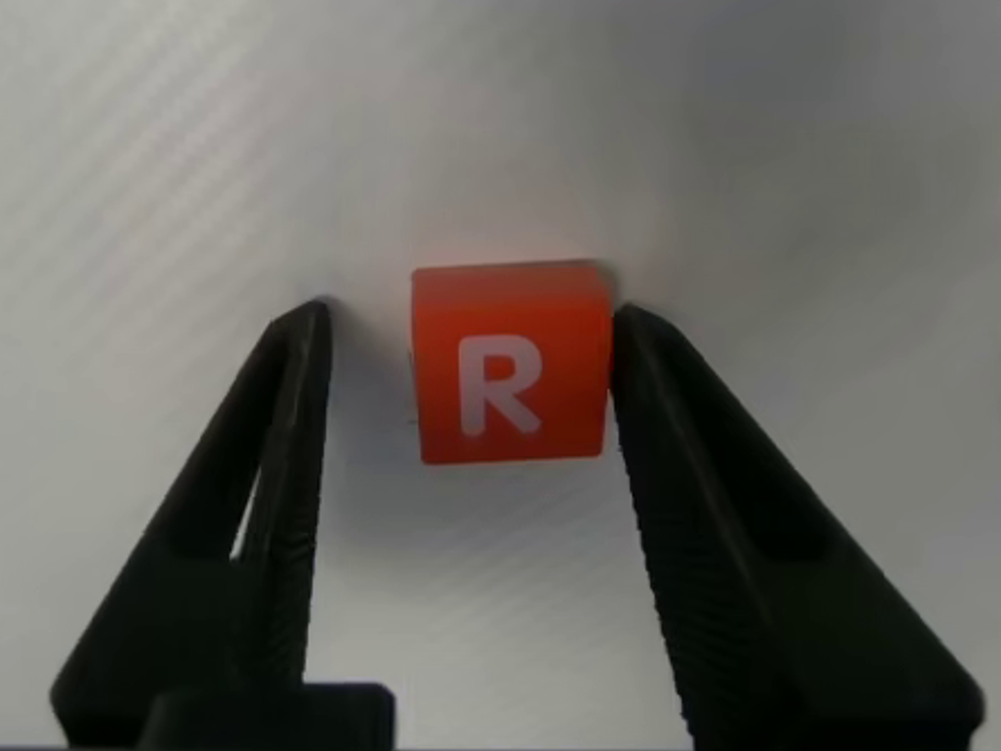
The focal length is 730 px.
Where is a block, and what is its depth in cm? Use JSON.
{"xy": [509, 320], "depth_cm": 10.6}
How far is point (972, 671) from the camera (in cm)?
15.9
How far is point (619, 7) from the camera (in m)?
0.098
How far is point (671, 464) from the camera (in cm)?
9.1
